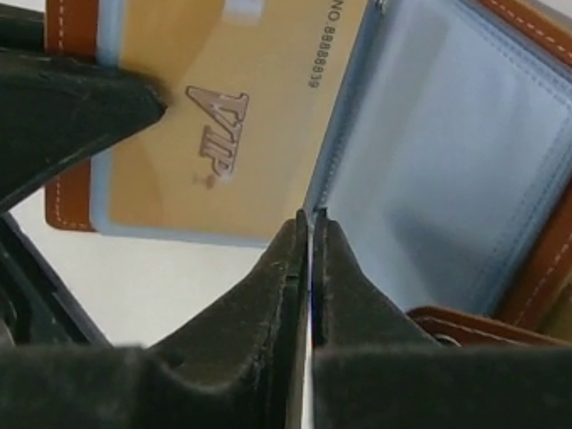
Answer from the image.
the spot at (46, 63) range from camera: 149 mm
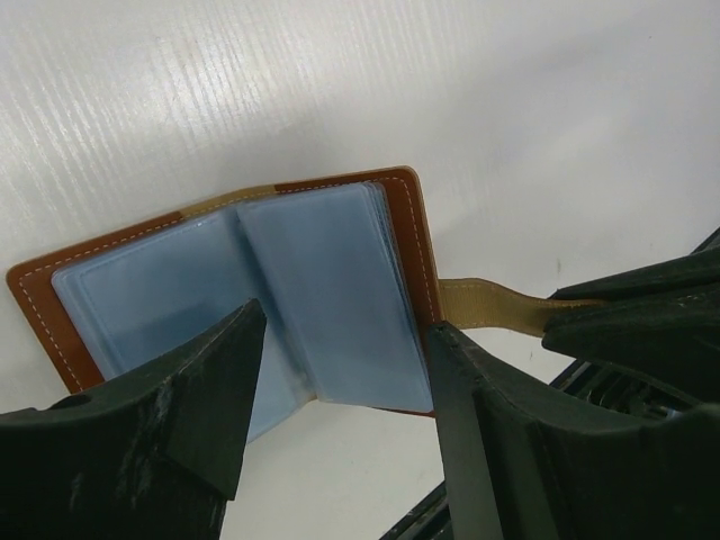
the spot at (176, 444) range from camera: 81 mm
